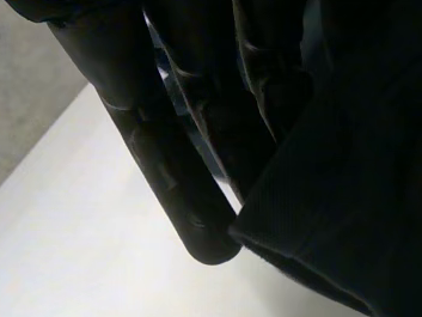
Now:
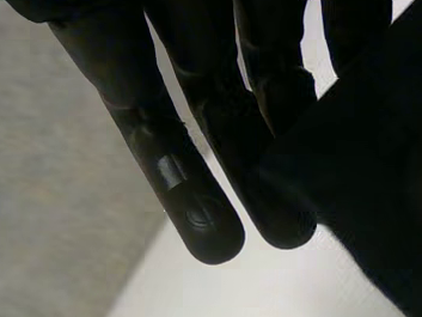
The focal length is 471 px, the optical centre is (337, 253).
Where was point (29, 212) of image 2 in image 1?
out of view
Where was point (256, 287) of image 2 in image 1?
[111, 199]
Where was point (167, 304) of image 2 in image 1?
[28, 214]
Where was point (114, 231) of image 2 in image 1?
out of view
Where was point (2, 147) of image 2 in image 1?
out of view
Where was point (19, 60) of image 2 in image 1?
out of view
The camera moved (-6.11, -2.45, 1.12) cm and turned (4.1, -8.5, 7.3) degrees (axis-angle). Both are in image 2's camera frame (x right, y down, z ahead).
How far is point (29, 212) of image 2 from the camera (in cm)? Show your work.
Same point in image 1: out of view, so can't triangulate
Depth by eye ≈ 57.5 cm
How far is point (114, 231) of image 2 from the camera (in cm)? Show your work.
Same point in image 1: out of view, so can't triangulate
Depth by eye ≈ 63.2 cm
